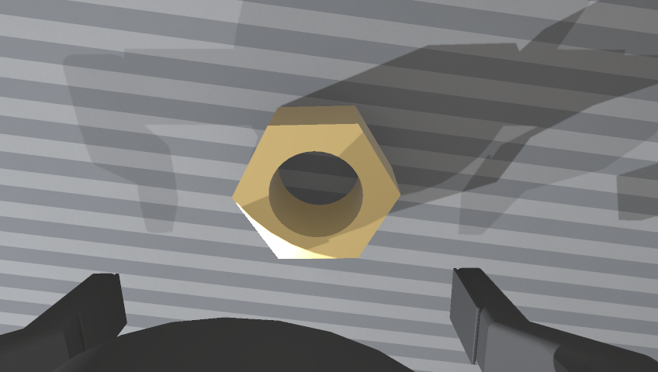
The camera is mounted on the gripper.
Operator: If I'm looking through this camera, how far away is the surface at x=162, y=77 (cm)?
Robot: 10.2 centimeters
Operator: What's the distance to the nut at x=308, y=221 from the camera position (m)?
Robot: 0.105 meters
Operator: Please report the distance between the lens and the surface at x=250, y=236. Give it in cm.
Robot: 11.8 centimeters
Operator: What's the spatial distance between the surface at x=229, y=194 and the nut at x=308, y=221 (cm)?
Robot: 2.4 centimeters
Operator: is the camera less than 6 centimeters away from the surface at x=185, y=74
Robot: no
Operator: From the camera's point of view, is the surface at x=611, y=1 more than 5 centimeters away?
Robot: yes
